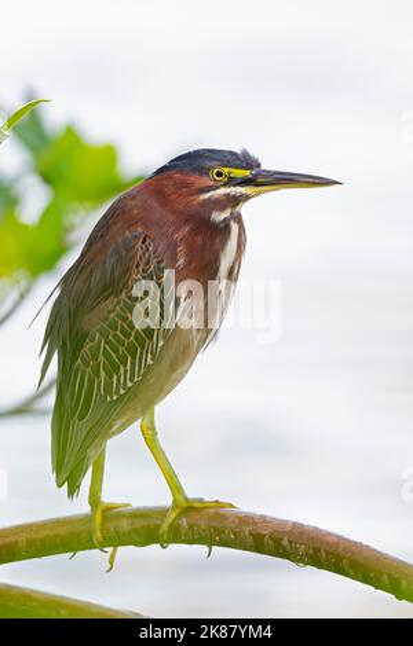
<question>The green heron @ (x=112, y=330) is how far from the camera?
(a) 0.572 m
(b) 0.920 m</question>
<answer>b</answer>
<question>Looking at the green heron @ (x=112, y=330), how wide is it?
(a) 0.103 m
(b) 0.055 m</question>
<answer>a</answer>
